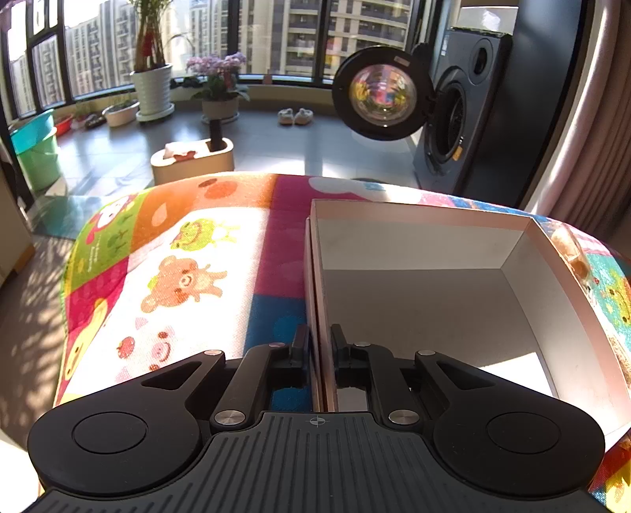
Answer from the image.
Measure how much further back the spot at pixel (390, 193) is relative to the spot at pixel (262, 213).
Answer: 0.041 m
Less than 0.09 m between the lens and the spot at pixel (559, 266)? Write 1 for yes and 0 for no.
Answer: 0
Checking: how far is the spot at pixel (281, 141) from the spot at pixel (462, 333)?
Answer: 1.659 m
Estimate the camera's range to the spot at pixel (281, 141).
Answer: 1.640 m
